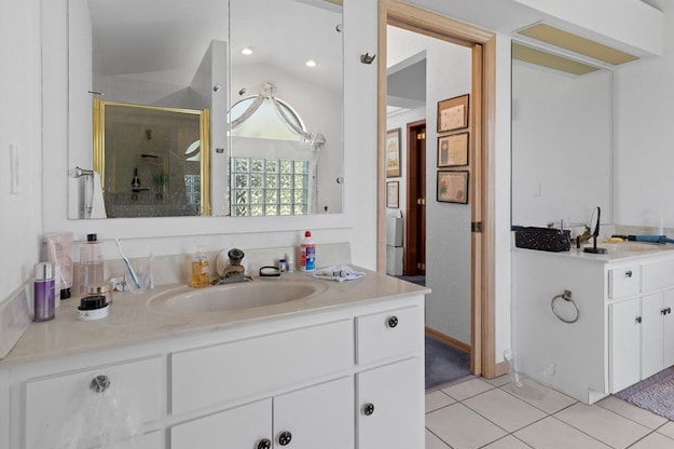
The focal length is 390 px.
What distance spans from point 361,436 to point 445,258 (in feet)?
6.50

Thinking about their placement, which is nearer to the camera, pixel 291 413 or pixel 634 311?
pixel 291 413

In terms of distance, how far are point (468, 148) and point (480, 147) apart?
0.80ft

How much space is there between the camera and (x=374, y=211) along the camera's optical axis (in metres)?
1.94

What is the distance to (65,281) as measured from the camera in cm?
122

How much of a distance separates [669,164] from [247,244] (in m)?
3.06

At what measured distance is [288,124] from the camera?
178 cm

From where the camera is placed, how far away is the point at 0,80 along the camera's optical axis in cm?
88

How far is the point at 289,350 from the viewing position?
1.12m

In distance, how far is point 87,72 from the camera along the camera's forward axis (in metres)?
1.35

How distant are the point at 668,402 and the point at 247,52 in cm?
282

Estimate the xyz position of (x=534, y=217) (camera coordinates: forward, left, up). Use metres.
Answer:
(2.68, -1.35, 0.05)

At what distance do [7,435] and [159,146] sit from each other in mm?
966

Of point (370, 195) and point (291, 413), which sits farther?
point (370, 195)

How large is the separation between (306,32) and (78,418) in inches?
64.7

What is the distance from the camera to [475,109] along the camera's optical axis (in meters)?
2.44

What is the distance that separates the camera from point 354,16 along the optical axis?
1.86 metres

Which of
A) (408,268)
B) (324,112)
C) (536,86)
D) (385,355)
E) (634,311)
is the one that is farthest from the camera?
(408,268)

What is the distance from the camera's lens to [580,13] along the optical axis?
2326mm

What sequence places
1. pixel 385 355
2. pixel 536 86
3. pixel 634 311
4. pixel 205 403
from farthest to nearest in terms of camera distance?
pixel 536 86
pixel 634 311
pixel 385 355
pixel 205 403

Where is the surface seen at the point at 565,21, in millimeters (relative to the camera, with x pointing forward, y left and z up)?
(2256, -1314, 1168)

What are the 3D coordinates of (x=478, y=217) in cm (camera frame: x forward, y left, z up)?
(244, -88, 4)

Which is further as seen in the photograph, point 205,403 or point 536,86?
point 536,86
